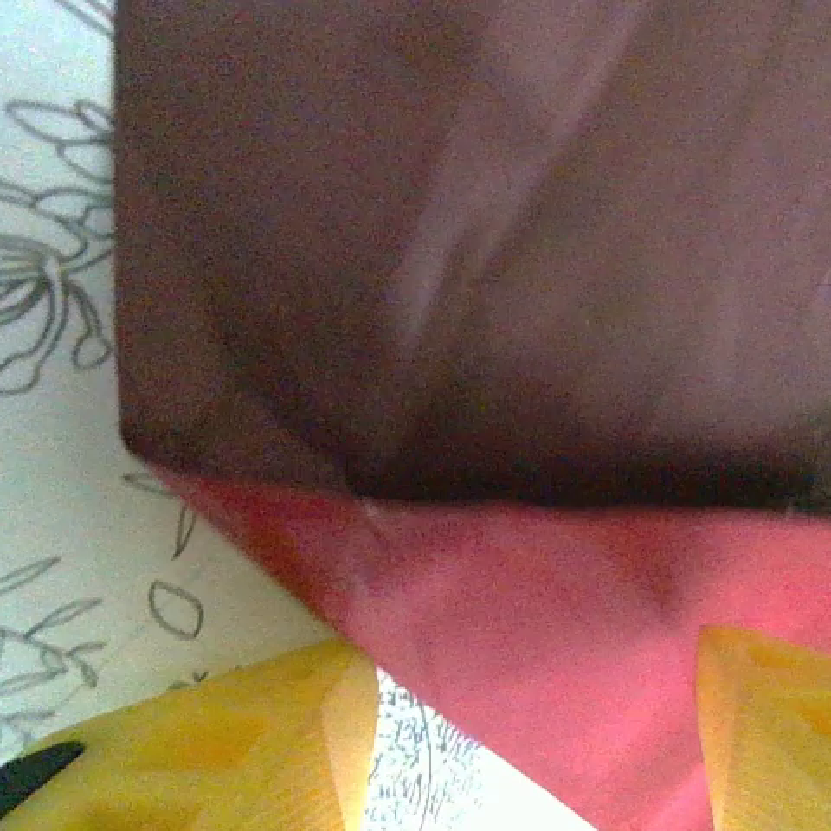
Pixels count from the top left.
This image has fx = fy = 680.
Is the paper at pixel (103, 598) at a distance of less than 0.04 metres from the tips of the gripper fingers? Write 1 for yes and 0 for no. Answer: 0
